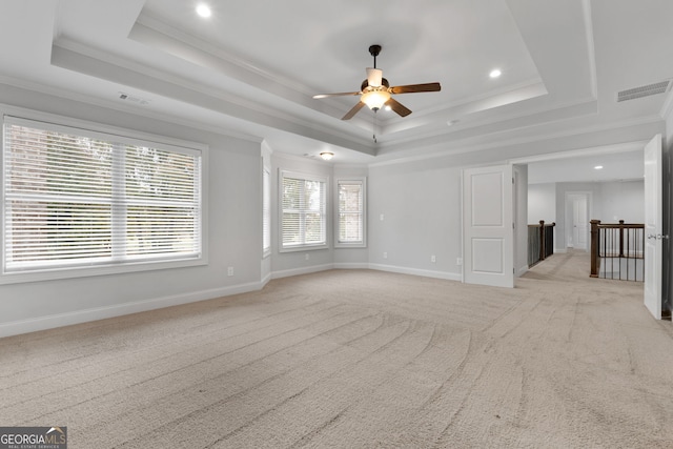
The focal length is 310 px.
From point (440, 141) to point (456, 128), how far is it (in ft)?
1.29

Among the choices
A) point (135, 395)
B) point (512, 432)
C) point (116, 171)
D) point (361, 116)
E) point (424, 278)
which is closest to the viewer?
point (512, 432)

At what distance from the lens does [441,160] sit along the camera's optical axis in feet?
19.6

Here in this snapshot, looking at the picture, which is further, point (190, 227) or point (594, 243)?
point (594, 243)

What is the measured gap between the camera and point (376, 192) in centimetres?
699

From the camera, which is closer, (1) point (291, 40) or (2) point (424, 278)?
(1) point (291, 40)

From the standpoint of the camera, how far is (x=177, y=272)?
4133mm

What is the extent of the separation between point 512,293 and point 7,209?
6.22 meters

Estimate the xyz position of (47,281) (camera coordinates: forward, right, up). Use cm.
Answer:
(318, -297, -58)

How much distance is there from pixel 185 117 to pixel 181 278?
2125mm

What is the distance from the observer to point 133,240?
3773 millimetres

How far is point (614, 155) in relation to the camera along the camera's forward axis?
240 inches

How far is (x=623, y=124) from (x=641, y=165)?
4762 millimetres

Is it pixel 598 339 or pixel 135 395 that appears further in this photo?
pixel 598 339

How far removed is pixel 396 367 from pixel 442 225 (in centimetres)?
411

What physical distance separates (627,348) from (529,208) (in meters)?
10.2

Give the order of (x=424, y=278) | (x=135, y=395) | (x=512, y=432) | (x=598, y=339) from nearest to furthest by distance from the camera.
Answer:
1. (x=512, y=432)
2. (x=135, y=395)
3. (x=598, y=339)
4. (x=424, y=278)

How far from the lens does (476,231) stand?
547 cm

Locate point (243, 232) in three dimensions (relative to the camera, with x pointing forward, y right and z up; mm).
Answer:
(4848, -1459, -132)

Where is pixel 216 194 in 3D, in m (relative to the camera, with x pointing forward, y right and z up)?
(4.51, -1.76, 0.44)

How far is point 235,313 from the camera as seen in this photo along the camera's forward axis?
12.1 feet

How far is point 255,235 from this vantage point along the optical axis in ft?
16.4

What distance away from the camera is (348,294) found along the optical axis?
4.62 m
